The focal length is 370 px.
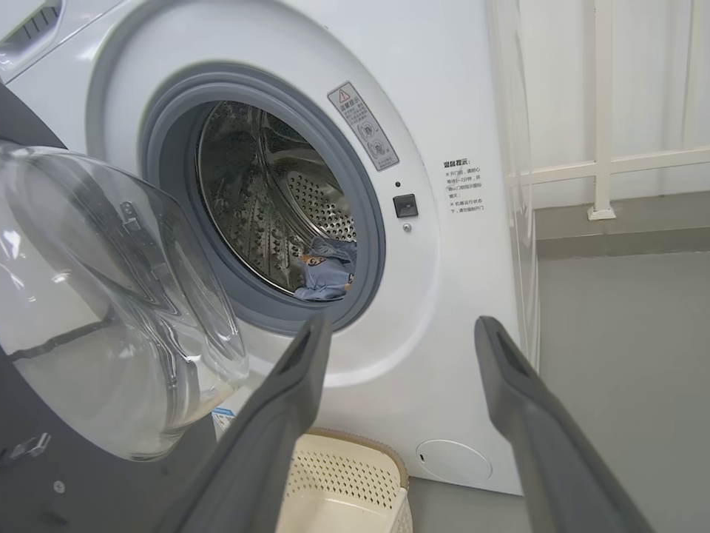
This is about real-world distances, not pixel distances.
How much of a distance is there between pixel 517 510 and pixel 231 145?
28.04 inches

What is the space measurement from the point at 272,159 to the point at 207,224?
245mm

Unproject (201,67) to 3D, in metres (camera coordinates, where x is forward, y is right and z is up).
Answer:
(0.361, -0.147, 0.192)

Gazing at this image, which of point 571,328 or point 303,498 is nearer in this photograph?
point 303,498

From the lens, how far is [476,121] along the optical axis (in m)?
0.266

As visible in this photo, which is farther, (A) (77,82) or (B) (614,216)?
(B) (614,216)

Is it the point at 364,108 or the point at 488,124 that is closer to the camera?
the point at 488,124

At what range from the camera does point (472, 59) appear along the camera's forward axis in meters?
0.250

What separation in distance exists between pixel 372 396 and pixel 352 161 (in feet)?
0.953

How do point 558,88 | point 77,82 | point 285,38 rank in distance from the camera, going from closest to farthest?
1. point 285,38
2. point 77,82
3. point 558,88

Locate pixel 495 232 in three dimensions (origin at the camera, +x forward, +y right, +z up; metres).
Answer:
(0.300, 0.120, 0.029)

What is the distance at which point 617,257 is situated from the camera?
2.909 feet

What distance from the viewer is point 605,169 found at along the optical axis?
34.65 inches

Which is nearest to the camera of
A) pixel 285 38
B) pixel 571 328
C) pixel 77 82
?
pixel 285 38

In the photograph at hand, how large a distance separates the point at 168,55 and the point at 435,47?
0.882 ft

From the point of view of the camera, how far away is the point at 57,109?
1.461ft

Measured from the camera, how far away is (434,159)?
293 mm

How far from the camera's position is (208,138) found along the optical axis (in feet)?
1.662

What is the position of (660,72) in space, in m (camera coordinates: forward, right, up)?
(0.762, 0.720, 0.460)

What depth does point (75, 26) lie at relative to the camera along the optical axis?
378 millimetres

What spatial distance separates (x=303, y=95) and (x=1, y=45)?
397 mm

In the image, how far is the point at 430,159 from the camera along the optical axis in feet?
0.964

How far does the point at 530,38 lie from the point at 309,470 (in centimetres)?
104.0
